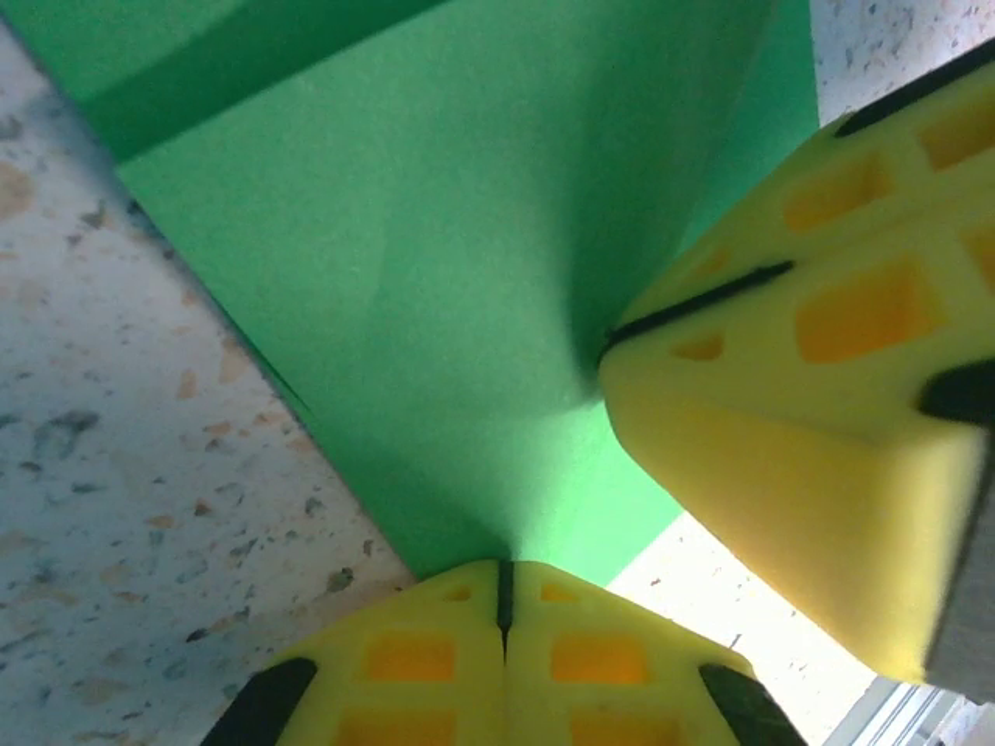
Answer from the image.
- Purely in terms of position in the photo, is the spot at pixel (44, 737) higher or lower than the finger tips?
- lower
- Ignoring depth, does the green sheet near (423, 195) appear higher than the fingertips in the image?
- yes
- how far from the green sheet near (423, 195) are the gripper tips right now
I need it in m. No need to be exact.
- roughly 0.06 m
